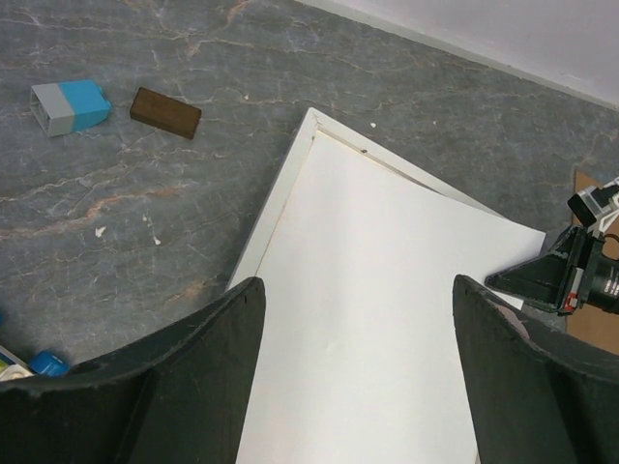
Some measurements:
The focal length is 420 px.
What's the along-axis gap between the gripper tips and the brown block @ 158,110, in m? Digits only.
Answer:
0.271
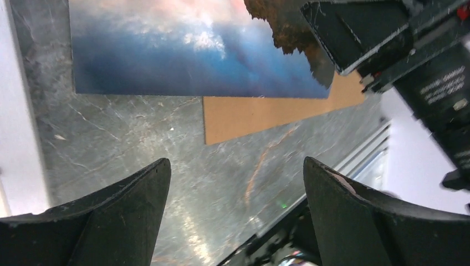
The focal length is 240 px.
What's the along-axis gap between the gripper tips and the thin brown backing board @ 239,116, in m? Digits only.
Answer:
0.092
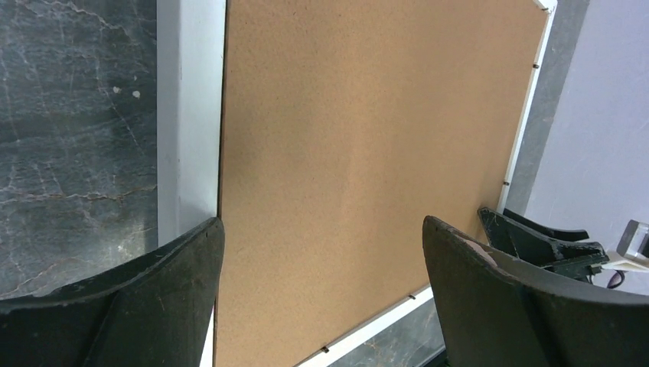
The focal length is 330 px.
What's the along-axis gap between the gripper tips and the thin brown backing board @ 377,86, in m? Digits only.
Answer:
0.106
